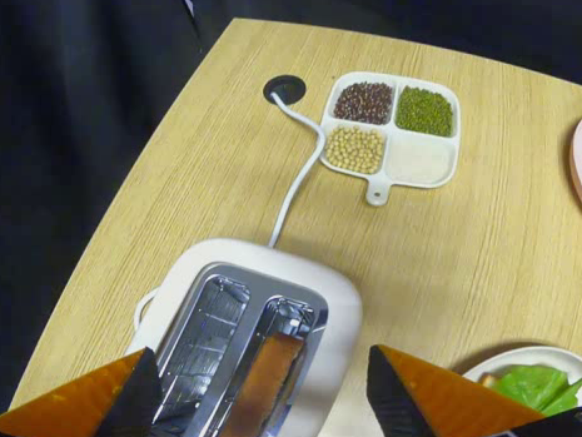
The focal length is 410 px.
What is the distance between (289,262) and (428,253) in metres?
0.217

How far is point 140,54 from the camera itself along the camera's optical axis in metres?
0.833

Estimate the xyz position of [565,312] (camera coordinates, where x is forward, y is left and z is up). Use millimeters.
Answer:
(350, -287, -117)

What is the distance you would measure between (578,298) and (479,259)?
0.130 m

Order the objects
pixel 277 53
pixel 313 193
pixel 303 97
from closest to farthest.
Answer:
1. pixel 313 193
2. pixel 303 97
3. pixel 277 53

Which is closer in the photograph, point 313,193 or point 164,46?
point 313,193

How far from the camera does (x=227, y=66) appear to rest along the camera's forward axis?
58.6cm

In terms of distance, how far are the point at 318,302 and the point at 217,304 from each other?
0.198ft

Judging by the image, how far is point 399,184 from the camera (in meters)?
0.447

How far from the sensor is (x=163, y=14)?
77.4 cm

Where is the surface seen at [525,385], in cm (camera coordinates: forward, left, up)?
(30.6, -21.8, -18.0)

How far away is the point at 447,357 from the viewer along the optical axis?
1.160 ft

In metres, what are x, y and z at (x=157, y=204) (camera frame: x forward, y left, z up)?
(0.480, 0.162, 0.018)

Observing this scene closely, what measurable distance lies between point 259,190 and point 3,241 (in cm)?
56.9

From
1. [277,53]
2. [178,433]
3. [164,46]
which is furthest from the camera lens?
[164,46]

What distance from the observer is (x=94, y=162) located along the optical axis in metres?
0.925

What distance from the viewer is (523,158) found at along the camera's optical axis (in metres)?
0.440

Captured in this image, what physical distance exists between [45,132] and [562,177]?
36.81 inches

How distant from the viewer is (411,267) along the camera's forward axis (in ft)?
1.321

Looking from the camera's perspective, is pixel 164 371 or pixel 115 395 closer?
pixel 115 395

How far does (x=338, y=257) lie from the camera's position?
0.419 m

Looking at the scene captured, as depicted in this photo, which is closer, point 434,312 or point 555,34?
point 434,312

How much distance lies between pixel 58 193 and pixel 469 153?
0.814 metres
